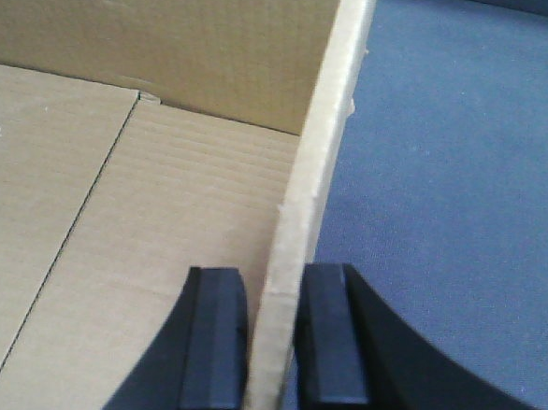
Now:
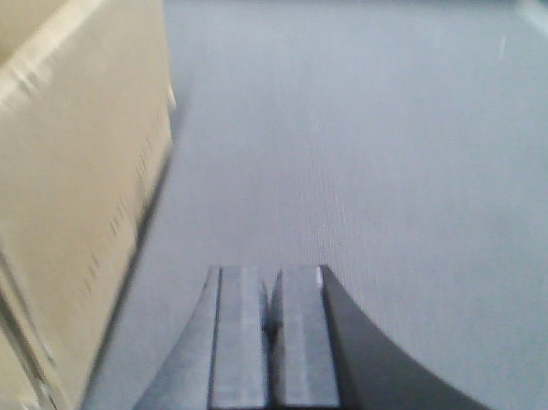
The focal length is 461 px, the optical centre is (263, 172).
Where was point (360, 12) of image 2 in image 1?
out of view
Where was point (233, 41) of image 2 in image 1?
[423, 94]
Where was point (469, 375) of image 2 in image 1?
out of view
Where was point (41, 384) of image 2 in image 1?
out of view
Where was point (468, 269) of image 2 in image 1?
out of view
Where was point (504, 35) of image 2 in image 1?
out of view
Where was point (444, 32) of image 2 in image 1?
out of view
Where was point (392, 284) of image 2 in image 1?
out of view
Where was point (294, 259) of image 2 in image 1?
out of view
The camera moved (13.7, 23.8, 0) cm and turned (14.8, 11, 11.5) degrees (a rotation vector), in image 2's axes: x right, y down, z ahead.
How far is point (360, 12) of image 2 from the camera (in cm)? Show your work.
In image 1: out of view, so can't triangulate
Estimated depth ≈ 80.2 cm
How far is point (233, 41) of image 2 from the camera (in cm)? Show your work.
In image 1: (423, 94)
Lens distortion: small
Corrected for the turn = (423, 94) rotated by (-14.8, -11, -11.5) degrees = (321, 194)
Shift in y = 194 − 41 = 153 px
Pixels from centre = 194 − 172 = 22 px
Depth = (focal length × move down − pixels from centre × move ahead) / shift = (461 × 23.8 − 22 × 0) / 153 = (10971.8 − 0) / 153 = 10971.8 / 153 = 71.7 cm
